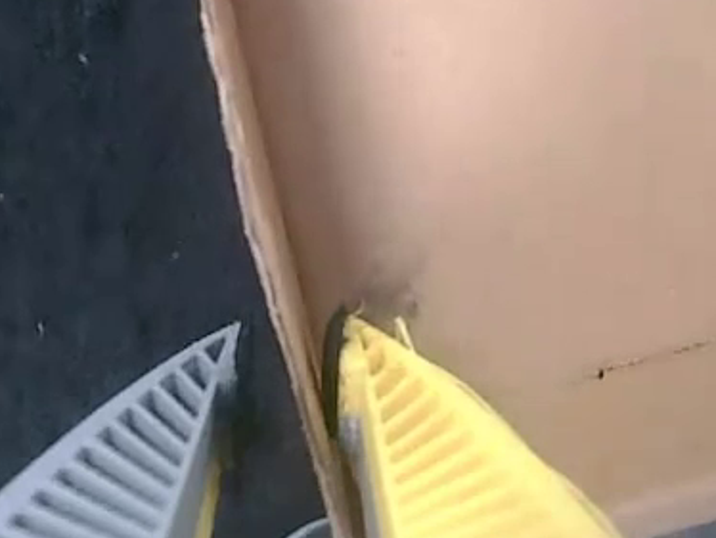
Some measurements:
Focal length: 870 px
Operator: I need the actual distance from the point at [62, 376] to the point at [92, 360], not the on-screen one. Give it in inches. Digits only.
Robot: 0.2
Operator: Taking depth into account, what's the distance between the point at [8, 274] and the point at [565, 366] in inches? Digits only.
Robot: 3.9
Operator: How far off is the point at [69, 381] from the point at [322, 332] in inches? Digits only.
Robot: 1.8
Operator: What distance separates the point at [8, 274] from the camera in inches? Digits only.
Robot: 6.0
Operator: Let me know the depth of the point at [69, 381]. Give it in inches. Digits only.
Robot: 6.1
